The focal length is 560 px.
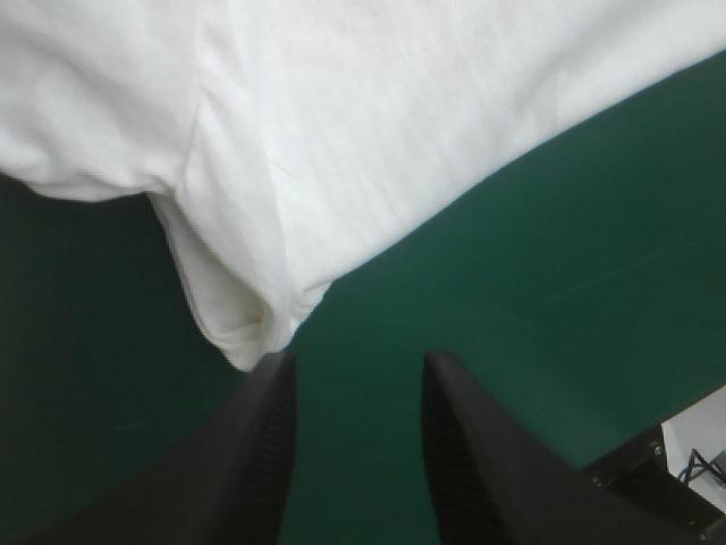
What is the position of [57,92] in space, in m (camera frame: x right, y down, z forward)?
(-0.077, -0.039, 0.144)

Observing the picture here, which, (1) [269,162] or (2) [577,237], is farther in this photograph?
(2) [577,237]

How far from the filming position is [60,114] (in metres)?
0.144

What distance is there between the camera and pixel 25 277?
0.524ft

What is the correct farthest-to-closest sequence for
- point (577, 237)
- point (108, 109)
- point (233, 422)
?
point (577, 237) → point (108, 109) → point (233, 422)

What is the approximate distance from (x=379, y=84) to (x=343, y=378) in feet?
0.347

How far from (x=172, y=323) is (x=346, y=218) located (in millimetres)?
64

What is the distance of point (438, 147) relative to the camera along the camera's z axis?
18.8cm

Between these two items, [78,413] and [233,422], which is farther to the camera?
[78,413]

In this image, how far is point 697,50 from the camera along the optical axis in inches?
8.55

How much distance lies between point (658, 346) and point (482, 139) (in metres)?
0.148

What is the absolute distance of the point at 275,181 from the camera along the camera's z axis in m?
0.172

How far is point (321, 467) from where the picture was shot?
216mm

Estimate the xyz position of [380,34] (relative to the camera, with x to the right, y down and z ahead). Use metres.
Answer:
(0.007, -0.062, 0.166)

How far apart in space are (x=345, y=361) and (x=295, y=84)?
10.0cm

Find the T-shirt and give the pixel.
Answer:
(397, 114)

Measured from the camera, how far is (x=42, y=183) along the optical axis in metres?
0.145

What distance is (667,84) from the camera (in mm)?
219
